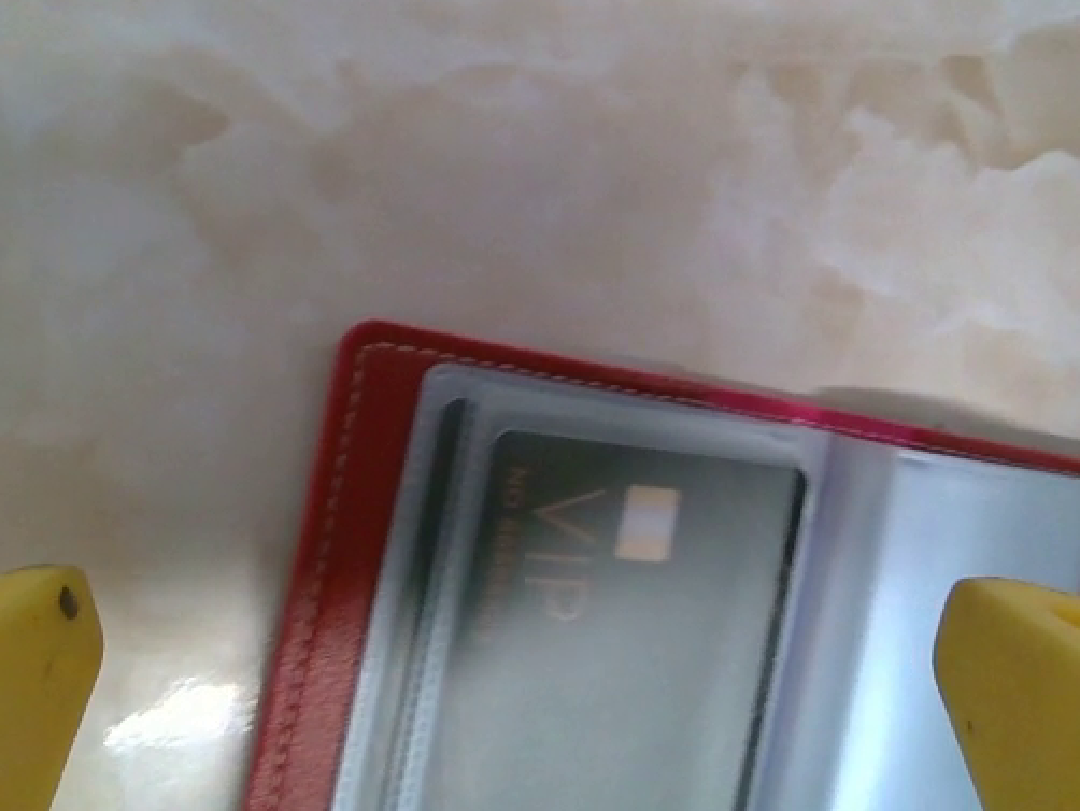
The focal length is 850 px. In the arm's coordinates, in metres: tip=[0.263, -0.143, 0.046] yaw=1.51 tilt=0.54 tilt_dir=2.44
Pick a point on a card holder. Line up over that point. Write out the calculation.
Card holder: at (351, 536)
Going straight down, the gripper lands at: (442, 532)
Offset right in the image ≈ -0.013 m
Offset up in the image ≈ 0.000 m
Image right, in the arm's axes = (cos(yaw), sin(yaw)) = (cos(1.51), sin(1.51)) = (0.061, 0.998)
Image up, in the arm's axes = (-sin(yaw), cos(yaw)) = (-0.998, 0.061)
Move = offset right × image right + offset up × image up = -0.013 × (0.061, 0.998) + 0.000 × (-0.998, 0.061) = (-0.001, -0.013) m
Goal = tip + move = (0.263, -0.143) + (-0.001, -0.013) = (0.262, -0.156) m
Length of the move = √((-0.001)² + (-0.013)²) = 0.013 m
Lined up to begin with (within 0.02 m)? 0.013 < 0.02, so yes
